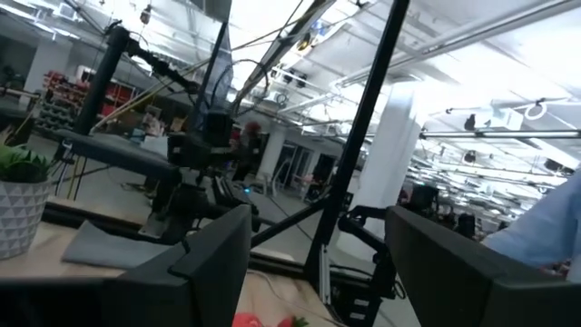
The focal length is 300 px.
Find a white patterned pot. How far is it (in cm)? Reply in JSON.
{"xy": [23, 196], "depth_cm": 42.8}
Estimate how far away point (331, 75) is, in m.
4.760
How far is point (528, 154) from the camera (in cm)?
446.8
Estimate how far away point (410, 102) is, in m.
3.509
